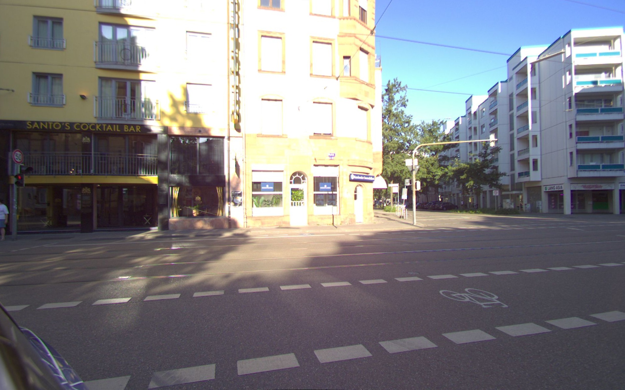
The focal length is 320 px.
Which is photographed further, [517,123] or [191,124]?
[517,123]

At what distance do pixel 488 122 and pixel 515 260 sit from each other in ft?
166

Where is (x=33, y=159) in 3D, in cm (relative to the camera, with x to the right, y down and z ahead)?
(-1340, -165, 1587)

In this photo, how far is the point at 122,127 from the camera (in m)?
16.3

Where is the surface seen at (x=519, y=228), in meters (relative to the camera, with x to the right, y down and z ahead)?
(11.09, 1.76, 17.00)

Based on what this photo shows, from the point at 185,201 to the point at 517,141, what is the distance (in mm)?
41115

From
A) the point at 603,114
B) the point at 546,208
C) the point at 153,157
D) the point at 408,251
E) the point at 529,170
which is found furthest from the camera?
the point at 529,170

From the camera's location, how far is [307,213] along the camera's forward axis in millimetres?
18973

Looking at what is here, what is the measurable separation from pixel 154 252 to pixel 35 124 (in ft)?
36.7

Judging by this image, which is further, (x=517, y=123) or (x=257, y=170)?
(x=517, y=123)

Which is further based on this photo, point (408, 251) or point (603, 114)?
point (603, 114)

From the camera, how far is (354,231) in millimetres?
16574

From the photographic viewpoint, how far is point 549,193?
37.9 meters

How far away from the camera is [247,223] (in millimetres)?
17791

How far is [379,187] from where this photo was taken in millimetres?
25311

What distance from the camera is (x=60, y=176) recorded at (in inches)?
626

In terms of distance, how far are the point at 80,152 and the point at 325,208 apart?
13.1m

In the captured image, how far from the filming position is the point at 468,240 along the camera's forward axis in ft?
38.9

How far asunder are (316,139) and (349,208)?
174 inches

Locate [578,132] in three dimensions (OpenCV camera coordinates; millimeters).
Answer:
(28101, -6218, 33737)

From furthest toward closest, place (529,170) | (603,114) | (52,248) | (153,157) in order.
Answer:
(529,170) → (603,114) → (153,157) → (52,248)

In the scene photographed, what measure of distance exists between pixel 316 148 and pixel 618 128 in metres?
34.1

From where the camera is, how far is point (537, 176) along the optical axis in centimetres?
3812
